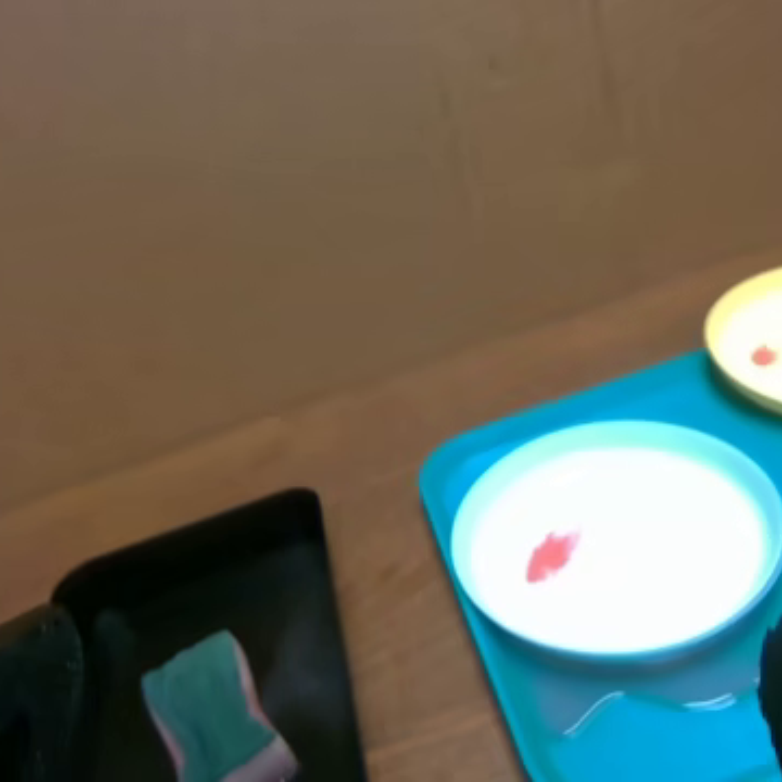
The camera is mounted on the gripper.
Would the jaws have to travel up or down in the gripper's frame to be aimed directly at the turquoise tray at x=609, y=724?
down
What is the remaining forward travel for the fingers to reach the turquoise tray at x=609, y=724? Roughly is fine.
15cm
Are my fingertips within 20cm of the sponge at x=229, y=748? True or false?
false
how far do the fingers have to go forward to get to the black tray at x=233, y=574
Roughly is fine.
31cm
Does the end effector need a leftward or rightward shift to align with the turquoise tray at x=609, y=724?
right
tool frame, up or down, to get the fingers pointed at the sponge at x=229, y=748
down
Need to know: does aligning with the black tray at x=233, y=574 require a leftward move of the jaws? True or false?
true
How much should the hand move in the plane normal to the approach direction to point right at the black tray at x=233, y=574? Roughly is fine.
left 13cm; down 25cm
